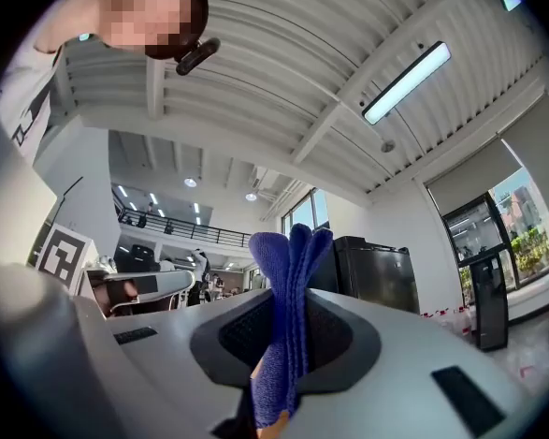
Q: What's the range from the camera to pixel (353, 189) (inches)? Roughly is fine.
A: ~98 in
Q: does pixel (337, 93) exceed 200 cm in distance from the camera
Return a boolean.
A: False
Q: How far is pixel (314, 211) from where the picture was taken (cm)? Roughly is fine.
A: ~518 cm
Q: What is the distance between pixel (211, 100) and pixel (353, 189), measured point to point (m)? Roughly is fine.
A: ~2.71 m
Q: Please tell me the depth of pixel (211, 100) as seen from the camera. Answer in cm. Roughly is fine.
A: ~133 cm
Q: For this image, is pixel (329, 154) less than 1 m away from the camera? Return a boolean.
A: False
